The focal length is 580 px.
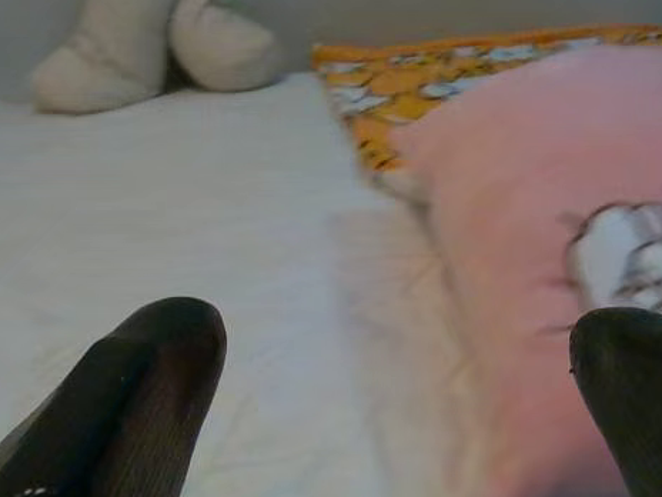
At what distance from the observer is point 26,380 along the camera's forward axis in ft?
1.330

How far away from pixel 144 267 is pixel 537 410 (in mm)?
411

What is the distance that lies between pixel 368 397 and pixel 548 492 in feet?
0.504

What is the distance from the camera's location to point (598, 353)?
9.3 centimetres

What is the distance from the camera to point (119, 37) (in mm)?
1076

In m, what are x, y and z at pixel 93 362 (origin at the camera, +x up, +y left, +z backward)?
(-0.015, 0.030, -0.074)

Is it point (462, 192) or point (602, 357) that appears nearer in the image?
point (602, 357)

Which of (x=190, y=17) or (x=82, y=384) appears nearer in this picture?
(x=82, y=384)

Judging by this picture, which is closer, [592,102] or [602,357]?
[602,357]

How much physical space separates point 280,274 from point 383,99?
533 millimetres

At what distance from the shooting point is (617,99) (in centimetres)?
35.6

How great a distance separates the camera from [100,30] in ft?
3.534

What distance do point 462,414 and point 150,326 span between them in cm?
28.4

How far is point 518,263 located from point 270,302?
9.19 inches

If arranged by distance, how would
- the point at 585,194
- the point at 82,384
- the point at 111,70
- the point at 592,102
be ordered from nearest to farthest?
the point at 82,384, the point at 585,194, the point at 592,102, the point at 111,70

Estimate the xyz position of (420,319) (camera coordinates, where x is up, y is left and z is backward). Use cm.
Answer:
(-5.3, -6.6, -42.2)

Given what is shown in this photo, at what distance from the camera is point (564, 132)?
340mm

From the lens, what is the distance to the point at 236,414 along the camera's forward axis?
35.3 cm

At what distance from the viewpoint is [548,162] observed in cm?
32.4

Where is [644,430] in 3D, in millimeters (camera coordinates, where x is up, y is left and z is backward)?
(-26, -45, -79)

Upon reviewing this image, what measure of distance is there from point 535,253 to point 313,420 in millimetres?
163

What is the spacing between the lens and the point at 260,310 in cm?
45.4

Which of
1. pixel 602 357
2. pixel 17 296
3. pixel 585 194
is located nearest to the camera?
pixel 602 357
